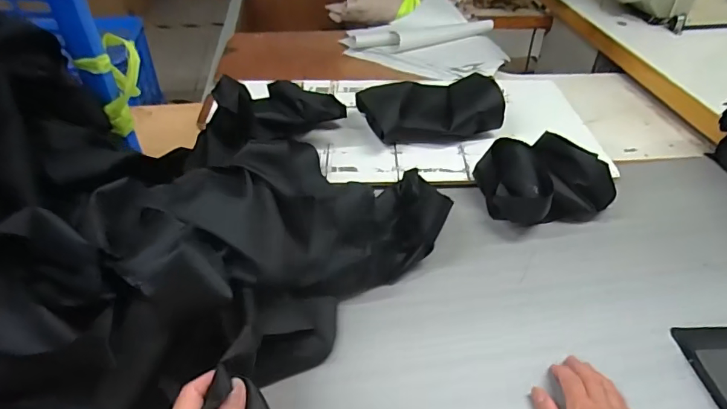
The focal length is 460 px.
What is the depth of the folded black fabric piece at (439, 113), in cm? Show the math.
Edge pixels: (358, 110), (503, 93)
Real size ~ 25.3 cm
Apparent size = sqrt((503 - 358)**2 + (110 - 93)**2) = 146 px
Depth = focal length * real size / apparent size = 460 * 25.3 / 146 = 79.7 cm
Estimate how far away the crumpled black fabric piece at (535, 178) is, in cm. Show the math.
Edge pixels: (476, 184), (609, 169)
Real size ~ 20.0 cm
Apparent size = sqrt((609 - 476)**2 + (184 - 169)**2) = 134 px
Depth = focal length * real size / apparent size = 460 * 20.0 / 134 = 68.7 cm
